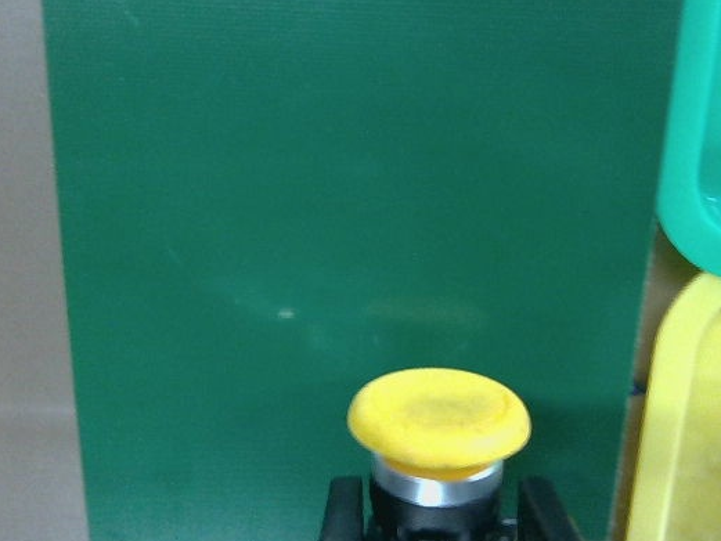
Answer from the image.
The camera sees the surface at (705,75) at a depth of one hundred ninety millimetres.
The nearer to the camera, of the surface at (54,277) and the surface at (543,522), is the surface at (543,522).
A string stretched from the surface at (299,215) to the surface at (705,75) would measure one hundred thirty-three millimetres.
The estimated depth of the surface at (299,215) from the camera is one hundred fifty-nine millimetres.
The camera is separated from the surface at (377,390) by one hundred fifty-two millimetres.
From the viewpoint of this photo, the surface at (677,406) is two hundred seventeen millimetres away.
The camera's distance to the surface at (379,444) comes out to one hundred thirty-eight millimetres.
The vector from the surface at (543,522) to the surface at (677,406) has a length of one hundred fourteen millimetres.
